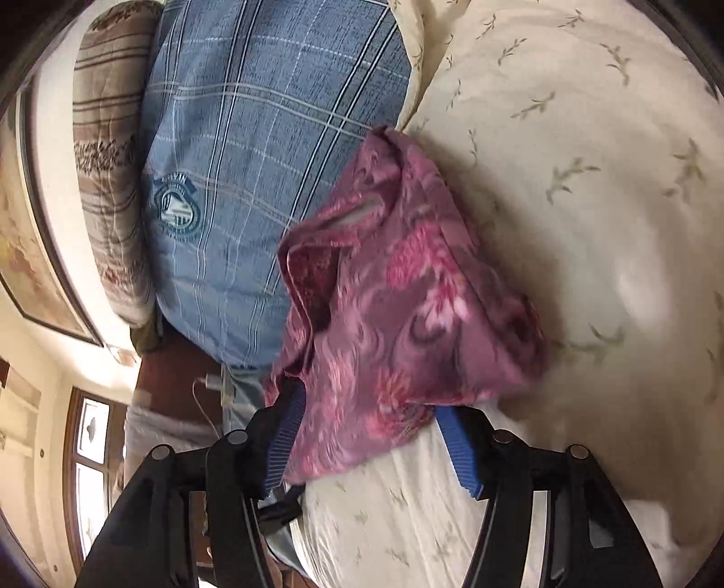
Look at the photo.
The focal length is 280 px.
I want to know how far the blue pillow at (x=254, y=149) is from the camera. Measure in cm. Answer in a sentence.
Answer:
In this image, the depth of the blue pillow at (x=254, y=149) is roughly 29.9 centimeters.
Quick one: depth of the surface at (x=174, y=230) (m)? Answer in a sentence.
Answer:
From the lens, the surface at (x=174, y=230) is about 0.430 meters away.
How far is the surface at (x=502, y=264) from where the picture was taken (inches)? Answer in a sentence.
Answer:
From where the picture was taken, the surface at (x=502, y=264) is about 4.3 inches away.
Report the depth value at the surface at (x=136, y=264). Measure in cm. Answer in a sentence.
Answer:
Measured from the camera, the surface at (x=136, y=264) is 45.1 centimeters away.
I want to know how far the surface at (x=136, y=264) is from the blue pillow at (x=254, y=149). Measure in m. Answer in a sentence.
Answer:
The estimated distance from the blue pillow at (x=254, y=149) to the surface at (x=136, y=264) is 0.400 meters.
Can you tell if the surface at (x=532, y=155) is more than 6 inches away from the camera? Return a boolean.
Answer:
False
